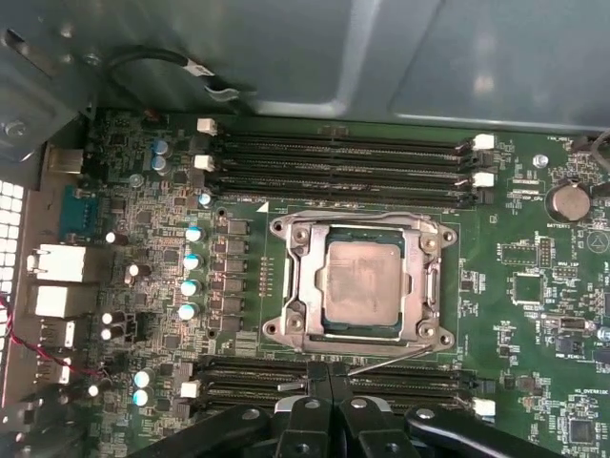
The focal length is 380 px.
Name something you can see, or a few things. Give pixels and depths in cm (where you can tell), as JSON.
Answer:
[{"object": "cpu cover", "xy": [304, 285], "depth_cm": 20.0}, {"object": "thin wire locking lever", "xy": [391, 361]}]

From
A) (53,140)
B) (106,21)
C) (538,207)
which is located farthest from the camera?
(538,207)

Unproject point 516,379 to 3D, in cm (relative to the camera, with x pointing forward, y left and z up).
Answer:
(20.1, -11.5, -7.8)

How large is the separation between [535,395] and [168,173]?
0.768 feet

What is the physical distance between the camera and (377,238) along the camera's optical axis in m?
0.207

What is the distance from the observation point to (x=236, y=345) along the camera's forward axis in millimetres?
203

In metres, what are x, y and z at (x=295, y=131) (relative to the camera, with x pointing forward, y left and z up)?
(0.214, 0.004, 0.058)

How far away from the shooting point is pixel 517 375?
0.202 metres

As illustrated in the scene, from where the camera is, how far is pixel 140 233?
0.209 metres

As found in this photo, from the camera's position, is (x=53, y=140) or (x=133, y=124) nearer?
(x=53, y=140)

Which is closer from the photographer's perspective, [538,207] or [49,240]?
[49,240]

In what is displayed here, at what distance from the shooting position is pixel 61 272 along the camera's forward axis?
17.8 centimetres

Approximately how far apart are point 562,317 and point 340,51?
0.594 feet

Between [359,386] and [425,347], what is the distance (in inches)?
1.59

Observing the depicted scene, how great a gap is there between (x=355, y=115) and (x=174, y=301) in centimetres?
14.3

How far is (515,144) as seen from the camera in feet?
0.703

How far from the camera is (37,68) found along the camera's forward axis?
14.0 centimetres

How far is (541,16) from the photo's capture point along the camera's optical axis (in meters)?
0.126
